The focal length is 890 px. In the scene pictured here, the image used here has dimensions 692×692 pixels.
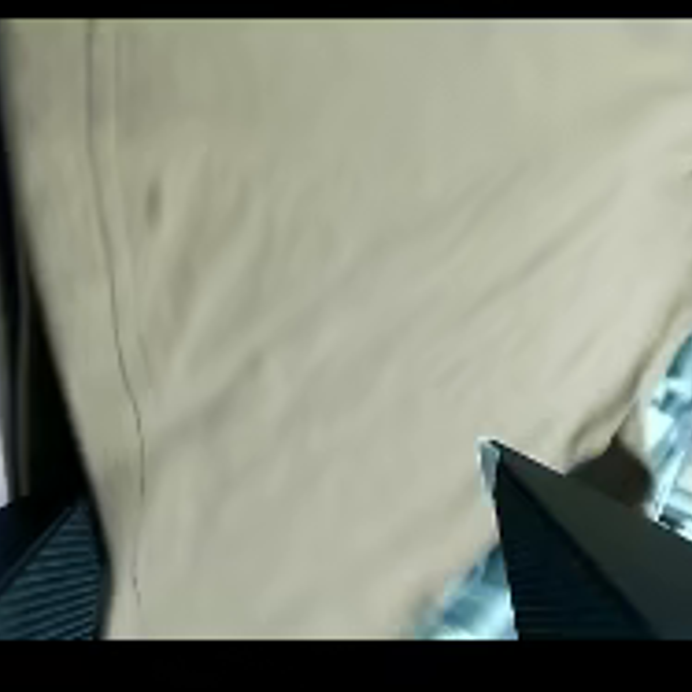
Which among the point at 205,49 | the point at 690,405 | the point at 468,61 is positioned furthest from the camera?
the point at 690,405

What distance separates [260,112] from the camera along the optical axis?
0.679ft

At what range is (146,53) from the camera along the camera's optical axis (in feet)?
0.565

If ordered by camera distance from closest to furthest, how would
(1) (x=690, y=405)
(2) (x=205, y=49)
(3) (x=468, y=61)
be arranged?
(2) (x=205, y=49) → (3) (x=468, y=61) → (1) (x=690, y=405)

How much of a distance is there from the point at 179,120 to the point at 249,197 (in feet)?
0.109

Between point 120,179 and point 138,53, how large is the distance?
0.025 metres

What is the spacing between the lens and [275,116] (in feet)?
0.696

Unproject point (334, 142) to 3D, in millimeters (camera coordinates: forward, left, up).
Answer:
(235, 3, 54)

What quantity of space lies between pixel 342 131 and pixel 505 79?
0.090m

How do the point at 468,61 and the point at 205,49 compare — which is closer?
the point at 205,49

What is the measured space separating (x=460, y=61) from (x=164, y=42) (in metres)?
0.124

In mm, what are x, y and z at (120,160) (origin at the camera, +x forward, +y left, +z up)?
(177, 45, 37)

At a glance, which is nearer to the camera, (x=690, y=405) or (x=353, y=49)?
(x=353, y=49)

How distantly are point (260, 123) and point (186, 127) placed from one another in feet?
0.081

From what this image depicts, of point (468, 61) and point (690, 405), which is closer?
point (468, 61)

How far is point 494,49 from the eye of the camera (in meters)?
0.287

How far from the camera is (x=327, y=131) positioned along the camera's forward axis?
23.1 centimetres

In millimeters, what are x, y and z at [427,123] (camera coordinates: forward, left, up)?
(271, -25, 67)

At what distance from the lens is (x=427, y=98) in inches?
10.45

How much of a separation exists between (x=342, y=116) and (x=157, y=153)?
6.6 cm

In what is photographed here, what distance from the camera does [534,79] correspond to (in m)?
0.318

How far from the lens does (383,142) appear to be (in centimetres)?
25.5

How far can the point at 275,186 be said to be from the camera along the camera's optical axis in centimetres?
22.2
